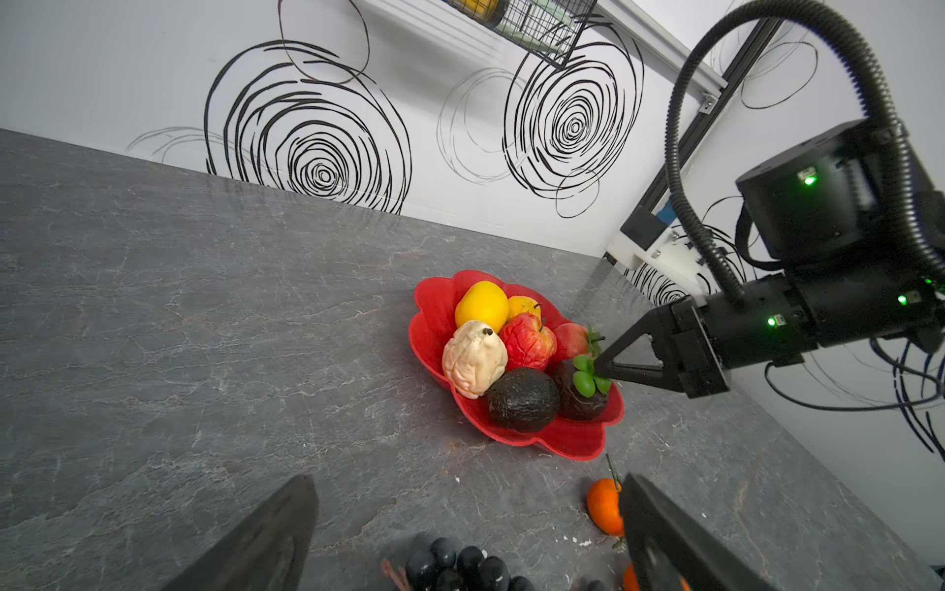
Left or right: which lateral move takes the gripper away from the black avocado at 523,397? left
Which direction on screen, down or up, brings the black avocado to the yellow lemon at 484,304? up
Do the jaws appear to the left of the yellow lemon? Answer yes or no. yes
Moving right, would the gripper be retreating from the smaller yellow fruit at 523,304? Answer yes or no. no
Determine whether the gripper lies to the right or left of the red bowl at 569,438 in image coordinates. left
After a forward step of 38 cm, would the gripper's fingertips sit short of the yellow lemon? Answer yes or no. no
